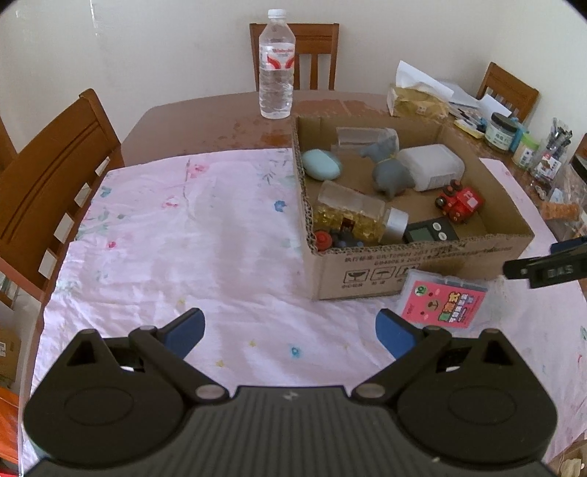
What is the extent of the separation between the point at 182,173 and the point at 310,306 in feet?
0.89

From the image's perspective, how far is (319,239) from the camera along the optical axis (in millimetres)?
247

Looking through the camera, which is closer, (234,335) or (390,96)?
(234,335)

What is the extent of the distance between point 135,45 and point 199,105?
0.82 m

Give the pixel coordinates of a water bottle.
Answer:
(276, 62)

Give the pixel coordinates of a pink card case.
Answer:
(442, 303)

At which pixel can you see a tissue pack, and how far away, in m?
(416,99), 0.480 m

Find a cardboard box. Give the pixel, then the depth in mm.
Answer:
(354, 274), 218 mm

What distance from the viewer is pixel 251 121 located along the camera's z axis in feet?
1.60

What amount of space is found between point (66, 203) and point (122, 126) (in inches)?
42.07

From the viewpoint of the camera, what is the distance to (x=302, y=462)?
3.8cm

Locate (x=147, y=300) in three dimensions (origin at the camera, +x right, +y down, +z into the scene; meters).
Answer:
(-0.145, 0.054, 0.245)

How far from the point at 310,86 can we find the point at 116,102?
3.207ft

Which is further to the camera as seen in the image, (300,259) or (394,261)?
(300,259)

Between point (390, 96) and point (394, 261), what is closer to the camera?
point (394, 261)

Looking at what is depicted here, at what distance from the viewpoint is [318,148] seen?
0.39 m

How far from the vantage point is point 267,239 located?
29.9 centimetres

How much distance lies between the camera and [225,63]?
3.321 ft

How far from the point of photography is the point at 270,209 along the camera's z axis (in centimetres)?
32.8

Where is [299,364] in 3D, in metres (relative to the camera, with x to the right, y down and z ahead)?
(0.007, 0.099, 0.217)

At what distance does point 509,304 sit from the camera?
0.24m
